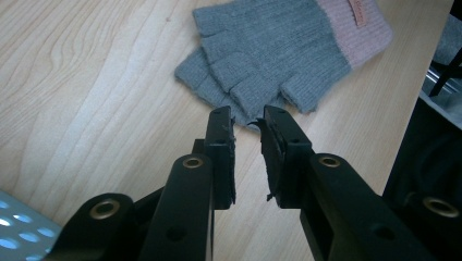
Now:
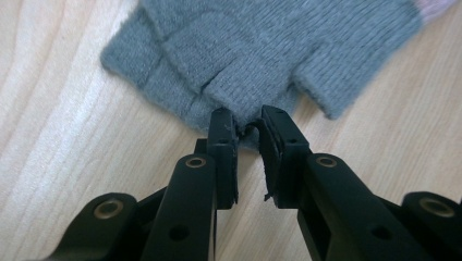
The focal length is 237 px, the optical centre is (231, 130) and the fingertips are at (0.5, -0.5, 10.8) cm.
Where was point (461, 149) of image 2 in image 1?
[385, 148]
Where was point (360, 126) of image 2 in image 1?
[321, 127]
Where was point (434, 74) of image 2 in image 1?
[365, 101]
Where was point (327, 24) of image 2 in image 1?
[298, 63]
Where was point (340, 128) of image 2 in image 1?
[309, 125]
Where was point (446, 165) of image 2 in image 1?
[376, 157]
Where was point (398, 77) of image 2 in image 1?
[343, 101]
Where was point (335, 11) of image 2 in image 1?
[302, 57]
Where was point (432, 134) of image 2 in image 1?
[366, 136]
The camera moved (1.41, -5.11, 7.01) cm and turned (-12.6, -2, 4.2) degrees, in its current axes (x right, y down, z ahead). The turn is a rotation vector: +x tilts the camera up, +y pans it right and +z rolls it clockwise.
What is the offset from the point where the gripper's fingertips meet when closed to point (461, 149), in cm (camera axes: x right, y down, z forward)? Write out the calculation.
Match in image 1: (385, 148)
Lens distortion: small
Corrected for the turn = (385, 148) rotated by (12.6, 2, -4.2) degrees = (398, 83)
Shift in y = 83 − 149 = -66 px
Pixels from centre = 83 − 130 = -47 px
Depth = (focal length × move down − pixels from centre × move ahead) / shift = (237 × (-5.11) − (-47) × 7.01) / (-66) = (-1211.07 − (-329.47)) / (-66) = -881.6 / (-66) = 13.4 cm
Right of the camera = (x − centre x) × depth / focal length = (461 − 231) × 13.4 / 237 = 13.0 cm
Down from the camera = (y − centre y) × depth / focal length = (149 − 130) × 13.4 / 237 = 1.1 cm
From the fingertips = (right, down, depth) − fingertips = (13.0, 1.1, 13.4) − (0.5, -0.5, 10.8) = (12.5, 1.6, 2.6) cm
Between the fingers? no
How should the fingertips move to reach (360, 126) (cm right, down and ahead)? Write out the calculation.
Match in image 1: (321, 127)
Lens distortion: small
Corrected for the turn = (321, 127) rotated by (12.6, 2, -4.2) degrees = (331, 66)
Shift in y = 66 − 126 = -60 px
Pixels from centre = 66 − 130 = -64 px
Depth = (focal length × move down − pixels from centre × move ahead) / shift = (237 × (-5.11) − (-64) × 7.01) / (-60) = (-1211.07 − (-448.64)) / (-60) = -762.43 / (-60) = 12.7 cm
Right of the camera = (x − centre x) × depth / focal length = (360 − 231) × 12.7 / 237 = 6.9 cm
Down from the camera = (y − centre y) × depth / focal length = (126 − 130) × 12.7 / 237 = -0.2 cm
From the fingertips = (right, down, depth) − fingertips = (6.9, -0.2, 12.7) − (0.5, -0.5, 10.8) = (6.4, 0.3, 1.9) cm
Between the fingers? no
